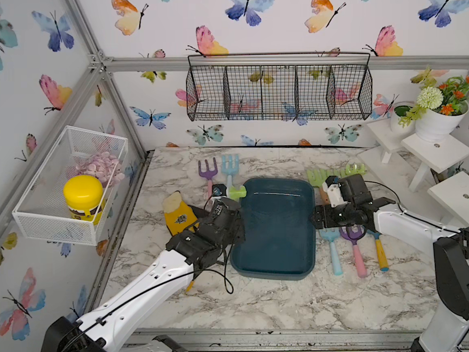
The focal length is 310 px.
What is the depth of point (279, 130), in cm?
122.0
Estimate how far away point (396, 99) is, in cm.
109.6
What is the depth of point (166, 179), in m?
1.159
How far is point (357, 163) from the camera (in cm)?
120.3
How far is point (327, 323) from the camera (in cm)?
82.9
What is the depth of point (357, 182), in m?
0.757
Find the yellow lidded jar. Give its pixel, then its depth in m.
(83, 193), 0.643 m
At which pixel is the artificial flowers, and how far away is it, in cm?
(450, 98), 84.1 cm
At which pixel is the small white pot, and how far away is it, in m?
(401, 107), 1.063 m
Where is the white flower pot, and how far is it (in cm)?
(436, 126), 89.0 cm
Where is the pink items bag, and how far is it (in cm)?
(105, 166), 70.4 cm
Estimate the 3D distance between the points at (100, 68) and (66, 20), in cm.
14.4
